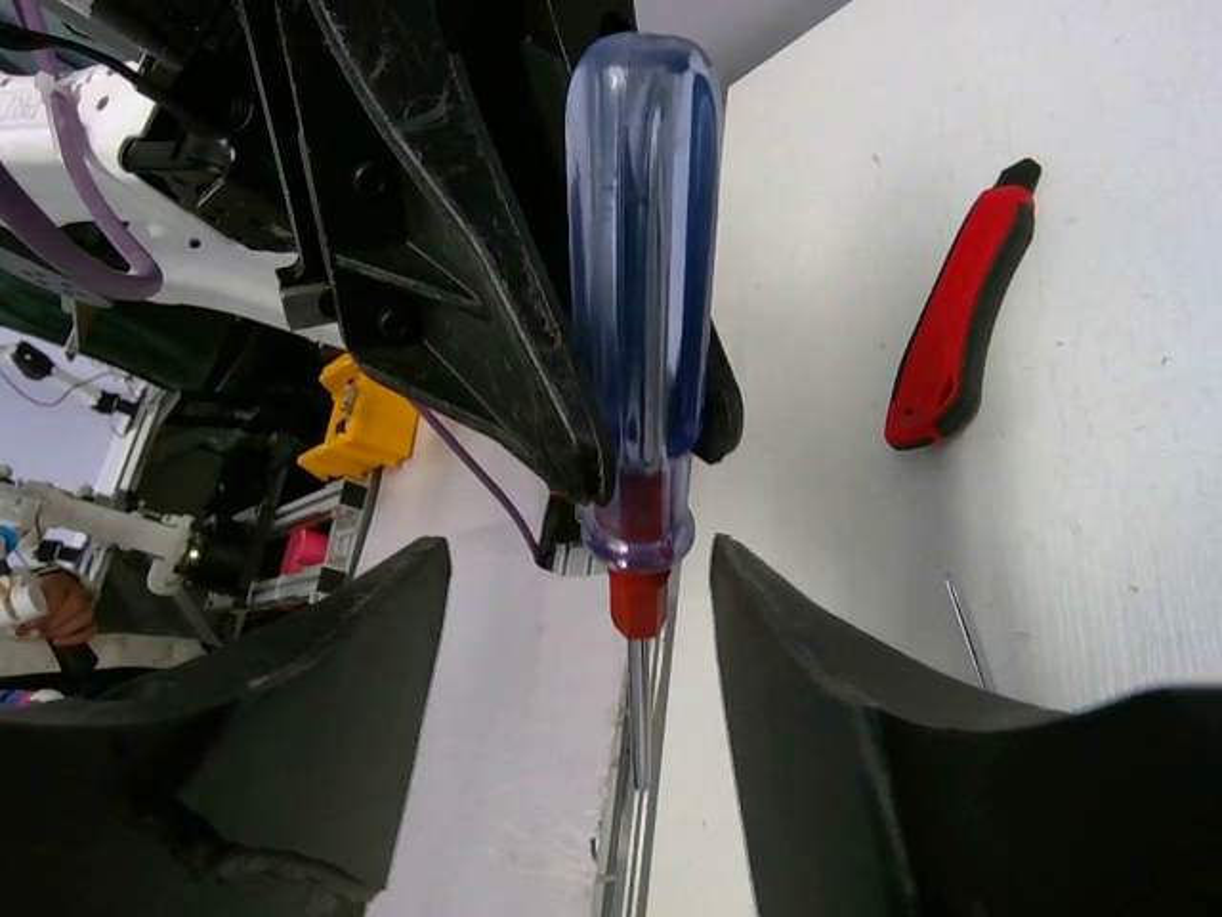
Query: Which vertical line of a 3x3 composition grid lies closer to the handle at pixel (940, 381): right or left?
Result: Right
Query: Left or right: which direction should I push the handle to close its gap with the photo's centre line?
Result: Left
